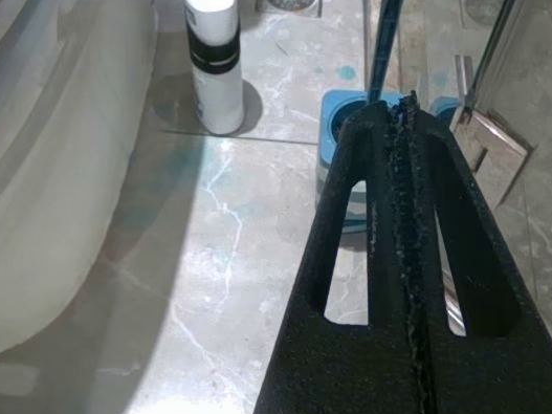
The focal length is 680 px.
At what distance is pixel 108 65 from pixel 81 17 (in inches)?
11.48

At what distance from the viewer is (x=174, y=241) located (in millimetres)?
834

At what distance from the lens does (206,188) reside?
871 mm

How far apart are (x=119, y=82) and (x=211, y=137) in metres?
0.14

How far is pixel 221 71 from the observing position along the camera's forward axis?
794 millimetres

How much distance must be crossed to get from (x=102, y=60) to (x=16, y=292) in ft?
0.92

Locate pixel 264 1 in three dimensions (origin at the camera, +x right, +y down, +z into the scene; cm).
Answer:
(-1.7, -32.0, 103.4)

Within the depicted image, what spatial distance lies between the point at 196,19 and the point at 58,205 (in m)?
0.25

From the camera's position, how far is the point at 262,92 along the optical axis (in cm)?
94.7

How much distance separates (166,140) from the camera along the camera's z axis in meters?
0.90

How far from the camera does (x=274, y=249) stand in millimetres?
832

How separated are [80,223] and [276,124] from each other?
0.29 meters

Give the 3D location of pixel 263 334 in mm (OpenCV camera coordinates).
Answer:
(-12, 143, 776)

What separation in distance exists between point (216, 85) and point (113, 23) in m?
0.14

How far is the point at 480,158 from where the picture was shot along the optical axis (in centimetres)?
53.8

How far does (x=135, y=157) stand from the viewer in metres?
0.89

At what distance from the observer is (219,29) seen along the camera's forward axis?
2.444 ft

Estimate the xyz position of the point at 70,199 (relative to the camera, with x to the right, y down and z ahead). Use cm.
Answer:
(-22.4, -1.0, 76.3)
